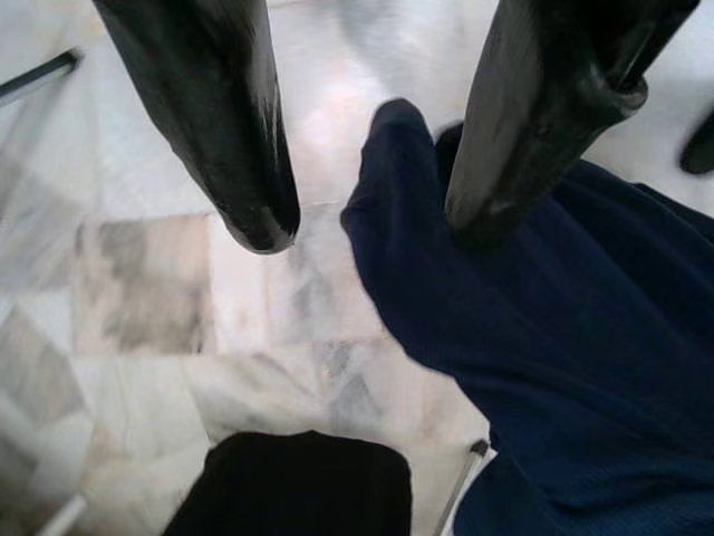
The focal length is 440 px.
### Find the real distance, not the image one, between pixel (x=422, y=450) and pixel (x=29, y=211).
Straight line: 98.6 centimetres.

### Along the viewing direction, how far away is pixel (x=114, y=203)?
I'd say 88.1 centimetres.

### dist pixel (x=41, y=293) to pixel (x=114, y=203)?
About 31.9 centimetres.

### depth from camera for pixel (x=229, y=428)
The camera is 105.6 centimetres from pixel (x=229, y=428).

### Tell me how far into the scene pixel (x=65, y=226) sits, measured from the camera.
The camera is 92.3 centimetres from pixel (x=65, y=226).

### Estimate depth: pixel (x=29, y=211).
About 92.7 centimetres from the camera.

